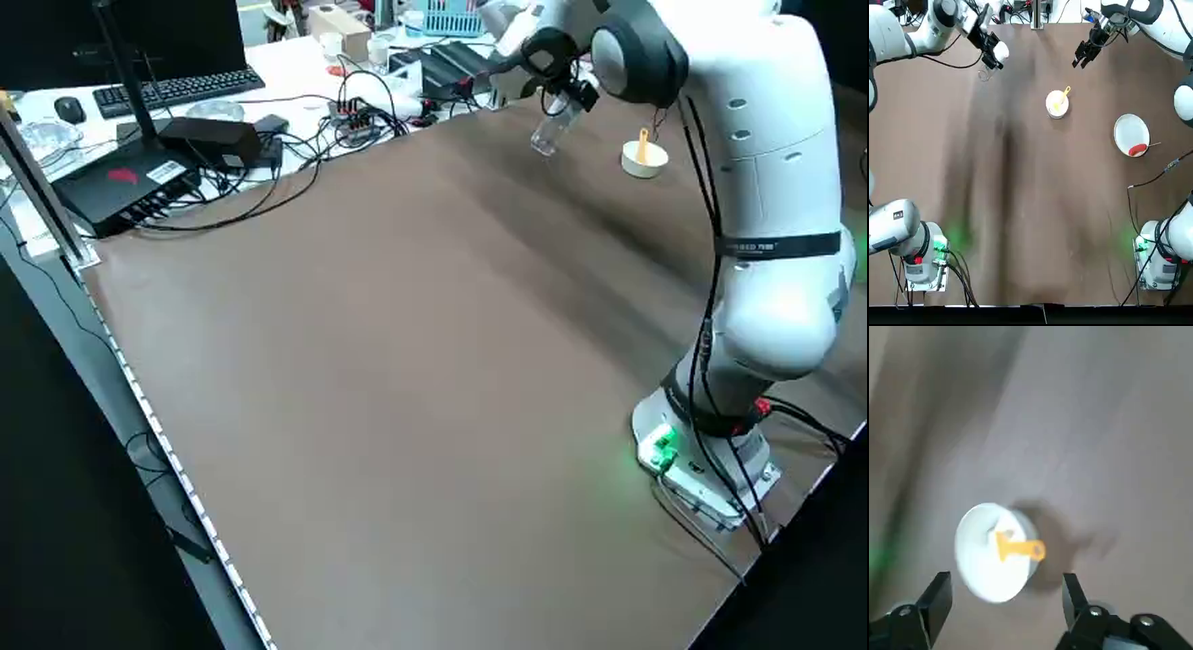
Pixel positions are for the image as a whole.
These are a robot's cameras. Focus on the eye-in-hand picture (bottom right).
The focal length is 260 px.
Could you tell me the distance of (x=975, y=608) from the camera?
0.405 meters

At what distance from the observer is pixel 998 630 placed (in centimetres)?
38.0

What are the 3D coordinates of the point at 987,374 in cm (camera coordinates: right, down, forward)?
(-6.2, -16.4, 37.6)

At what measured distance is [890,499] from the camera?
0.536 m

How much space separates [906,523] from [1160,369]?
484 millimetres

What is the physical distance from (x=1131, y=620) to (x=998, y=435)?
0.306 m

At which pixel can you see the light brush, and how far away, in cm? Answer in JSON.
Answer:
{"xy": [1020, 549], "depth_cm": 29.6}

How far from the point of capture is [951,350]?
0.418 metres

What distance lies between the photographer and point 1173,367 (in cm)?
24.7

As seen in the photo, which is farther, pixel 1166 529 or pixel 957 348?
pixel 957 348

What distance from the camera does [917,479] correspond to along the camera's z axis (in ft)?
1.579

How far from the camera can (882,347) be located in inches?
21.18

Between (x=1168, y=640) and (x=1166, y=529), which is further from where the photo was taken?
(x=1166, y=529)

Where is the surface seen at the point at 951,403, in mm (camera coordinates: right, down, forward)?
(-130, -137, 422)

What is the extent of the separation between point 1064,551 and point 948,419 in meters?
0.283

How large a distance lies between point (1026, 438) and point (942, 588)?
0.247 meters

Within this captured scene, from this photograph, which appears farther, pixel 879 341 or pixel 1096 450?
pixel 879 341

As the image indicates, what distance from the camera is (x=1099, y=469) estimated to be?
0.950 ft
